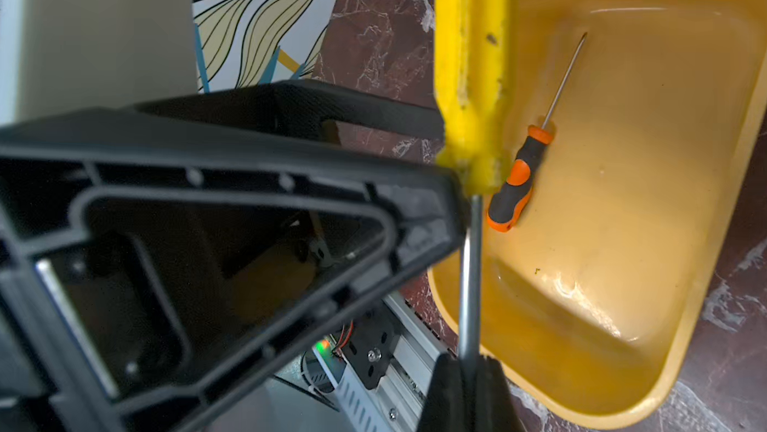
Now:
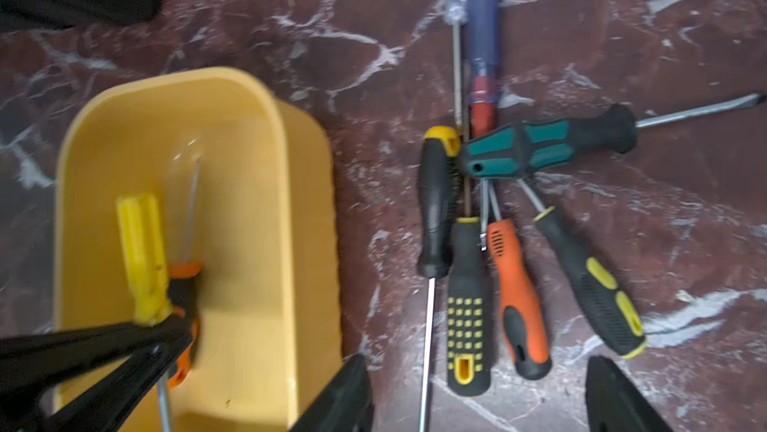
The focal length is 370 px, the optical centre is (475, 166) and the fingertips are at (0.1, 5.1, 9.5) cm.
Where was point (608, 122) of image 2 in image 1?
out of view
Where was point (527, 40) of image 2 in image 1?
out of view
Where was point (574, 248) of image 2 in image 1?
out of view
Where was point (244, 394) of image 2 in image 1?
[556, 270]
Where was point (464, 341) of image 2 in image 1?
out of view
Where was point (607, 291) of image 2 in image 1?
out of view
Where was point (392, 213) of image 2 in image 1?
out of view
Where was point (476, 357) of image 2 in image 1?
out of view
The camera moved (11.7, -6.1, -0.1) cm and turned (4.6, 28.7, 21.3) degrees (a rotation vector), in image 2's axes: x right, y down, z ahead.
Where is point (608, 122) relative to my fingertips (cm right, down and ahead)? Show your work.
Match in image 1: out of view, so can't triangulate
Estimated depth ~ 20.4 cm
Right of the camera = (x - centre x) * depth / focal length = (608 - 475) * 20.4 / 370 = 7.3 cm
Down from the camera = (y - centre y) * depth / focal length = (122 - 166) * 20.4 / 370 = -2.4 cm
Offset = (right, down, depth) - fingertips = (7.3, -2.4, 20.4) - (0.1, 5.1, 9.5) = (7.2, -7.5, 10.9) cm
Is that point where the fingertips would close? no
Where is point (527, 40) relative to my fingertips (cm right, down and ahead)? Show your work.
Match in image 1: out of view, so can't triangulate
Estimated depth ~ 24.1 cm
Right of the camera ~ 3.4 cm
Down from the camera ~ -7.6 cm
Offset = (right, down, depth) - fingertips = (3.4, -7.6, 24.1) - (0.1, 5.1, 9.5) = (3.3, -12.7, 14.6) cm
Is that point where the fingertips would close? no
